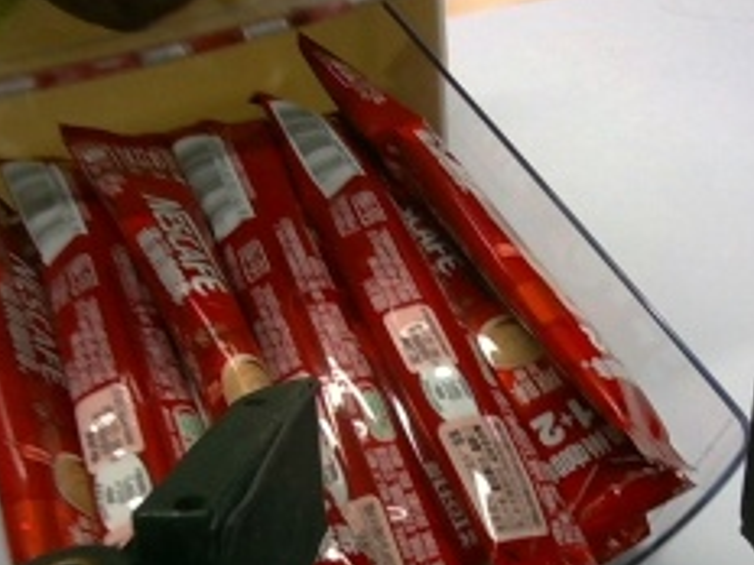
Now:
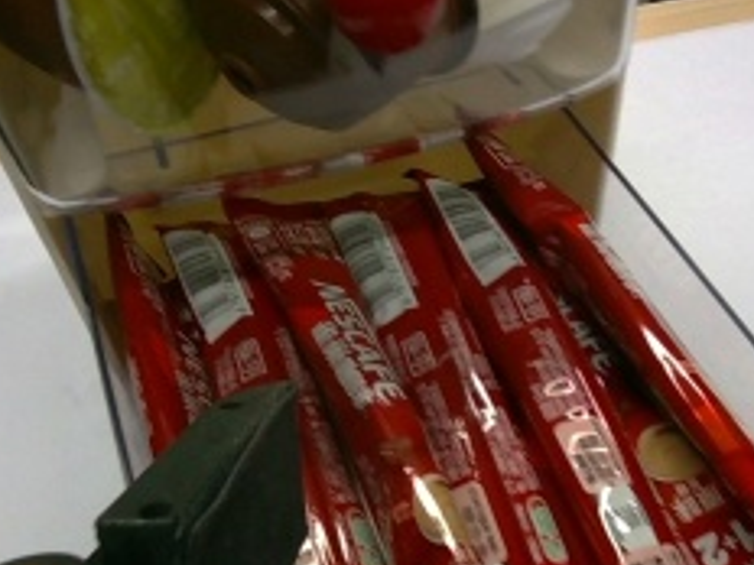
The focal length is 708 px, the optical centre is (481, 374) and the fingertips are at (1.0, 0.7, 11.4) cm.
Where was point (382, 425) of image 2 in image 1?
[197, 312]
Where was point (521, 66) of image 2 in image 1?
out of view
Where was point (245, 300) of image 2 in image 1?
[80, 221]
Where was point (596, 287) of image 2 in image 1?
[432, 187]
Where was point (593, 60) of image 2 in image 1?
out of view
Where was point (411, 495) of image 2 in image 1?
[221, 374]
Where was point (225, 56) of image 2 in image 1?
out of view
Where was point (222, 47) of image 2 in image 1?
out of view
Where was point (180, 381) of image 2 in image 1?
[4, 294]
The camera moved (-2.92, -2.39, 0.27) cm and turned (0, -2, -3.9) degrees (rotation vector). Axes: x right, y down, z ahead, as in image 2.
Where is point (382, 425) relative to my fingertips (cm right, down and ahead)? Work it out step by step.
Same point in image 1: (197, 312)
Lens distortion: small
Without the rotation = (197, 312) rotated by (0, 2, 3.9) degrees = (230, 295)
Disparity in x = 230 − 382 = -152 px
Pixels from centre = 230 − 481 = -251 px
Depth = (focal length × move right − pixels from centre × move ahead) ÷ disparity = (708 × (-2.92) − (-251) × 0.27) ÷ (-152) = (-2067.36 − (-67.77)) ÷ (-152) = -1999.59 ÷ (-152) = 13.2 cm
Right of the camera = (x − centre x) × depth ÷ focal length = (382 − 481) × 13.2 ÷ 708 = -1.8 cm
Down from the camera = (y − centre y) × depth ÷ focal length = (425 − 374) × 13.2 ÷ 708 = 1.0 cm
From the fingertips = (right, down, depth) − fingertips = (-1.8, 1.0, 13.2) − (1.0, 0.7, 11.4) = (-2.8, 0.3, 1.8) cm
If I closed now, would that point be between the fingertips? no
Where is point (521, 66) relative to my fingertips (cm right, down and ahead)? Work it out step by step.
Same point in image 1: out of view, so can't triangulate
Estimated depth ≈ 14.3 cm
Right of the camera = (x − centre x) × depth ÷ focal length = (521 − 481) × 14.3 ÷ 708 = 0.8 cm
Down from the camera = (y − centre y) × depth ÷ focal length = (66 − 374) × 14.3 ÷ 708 = -6.2 cm
From the fingertips = (right, down, depth) − fingertips = (0.8, -6.2, 14.3) − (1.0, 0.7, 11.4) = (-0.2, -6.9, 2.9) cm
If I closed now, would that point be between the fingertips? no
